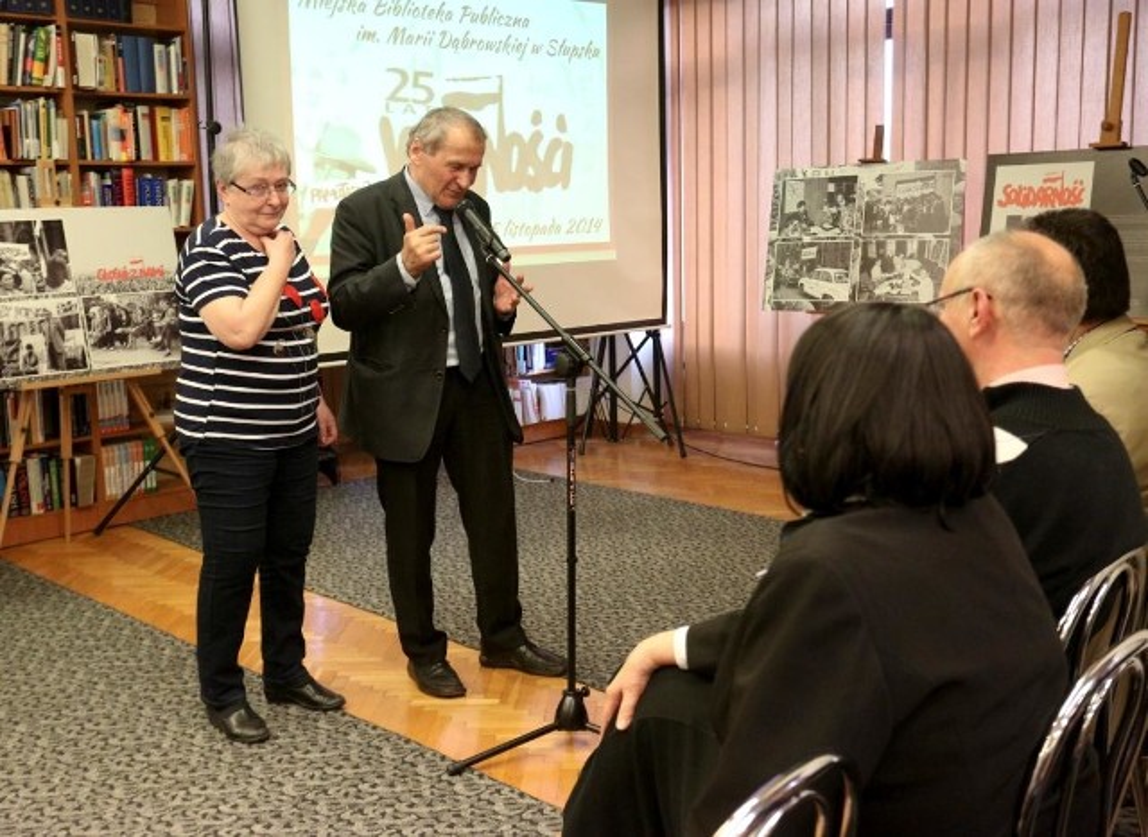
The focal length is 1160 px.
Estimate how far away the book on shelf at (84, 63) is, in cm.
508.6
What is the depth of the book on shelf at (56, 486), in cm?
503.1
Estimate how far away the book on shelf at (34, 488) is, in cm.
496.9
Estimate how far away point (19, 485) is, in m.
4.941
